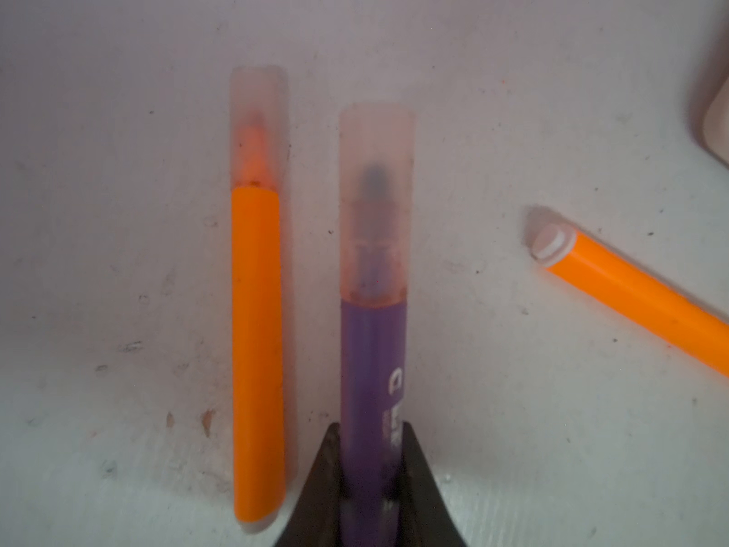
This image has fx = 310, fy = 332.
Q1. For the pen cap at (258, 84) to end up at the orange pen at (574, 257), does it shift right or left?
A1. right

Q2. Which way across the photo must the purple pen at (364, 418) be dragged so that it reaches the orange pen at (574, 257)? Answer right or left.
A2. right

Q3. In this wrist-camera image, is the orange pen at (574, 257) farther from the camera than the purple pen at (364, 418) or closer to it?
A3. farther

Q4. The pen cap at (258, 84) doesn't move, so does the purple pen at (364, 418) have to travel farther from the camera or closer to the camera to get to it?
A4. farther

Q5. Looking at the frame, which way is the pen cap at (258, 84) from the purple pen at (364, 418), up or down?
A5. up

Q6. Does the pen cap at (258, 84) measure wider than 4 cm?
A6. no

